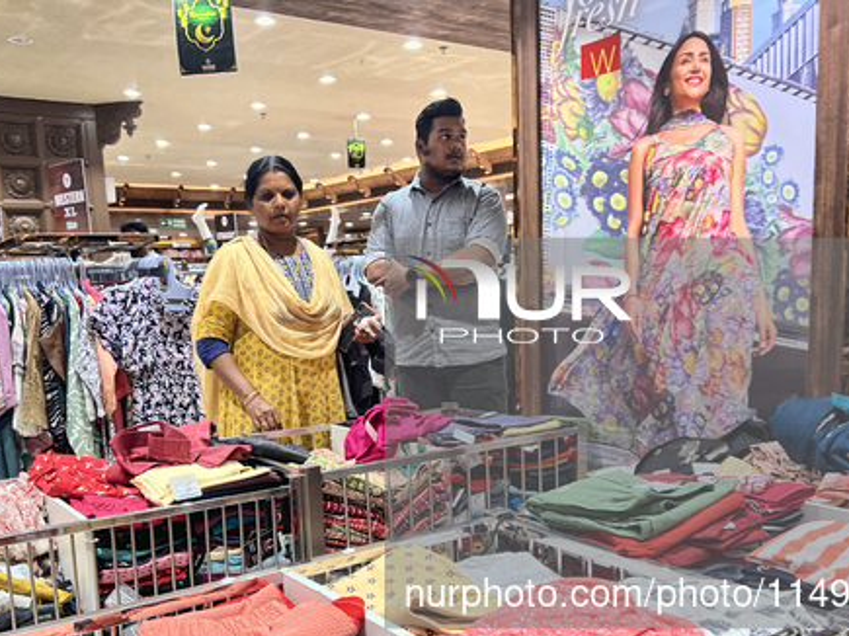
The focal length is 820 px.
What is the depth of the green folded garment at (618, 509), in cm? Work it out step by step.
Opposite edges: (526, 505), (736, 480)
True span ≈ 24.3 cm
Apparent span = √((736 − 526)² + (505 − 480)²) = 211 px
Distance from the camera = focal length × true span ÷ apparent span = 820 × 24.3 ÷ 211 = 94.4 cm
